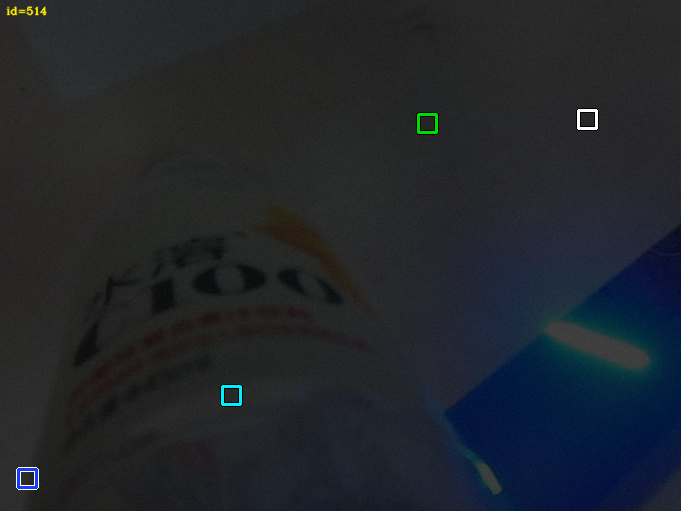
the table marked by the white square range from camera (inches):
11.4
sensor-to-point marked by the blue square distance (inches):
10.2
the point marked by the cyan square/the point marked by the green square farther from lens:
point marked by the green square
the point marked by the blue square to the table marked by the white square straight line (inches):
10.0
